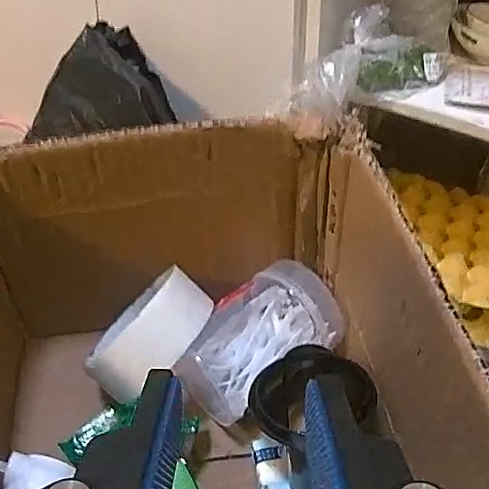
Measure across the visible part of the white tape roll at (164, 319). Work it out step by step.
True size ≈ 7.5 cm
Edge pixels: (103, 388), (197, 285)
Apparent size = √((197 − 103)² + (388 − 285)²) = 139 px
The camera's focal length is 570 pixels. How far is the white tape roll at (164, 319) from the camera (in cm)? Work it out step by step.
Depth = focal length × true size ÷ apparent size = 570 × 7.5 ÷ 139 = 30.8 cm
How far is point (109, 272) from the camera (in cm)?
33.9
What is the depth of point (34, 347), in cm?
36.1
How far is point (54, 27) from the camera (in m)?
0.86
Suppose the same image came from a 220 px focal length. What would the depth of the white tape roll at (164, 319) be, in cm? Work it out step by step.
Depth = focal length × true size ÷ apparent size = 220 × 7.5 ÷ 139 = 11.9 cm
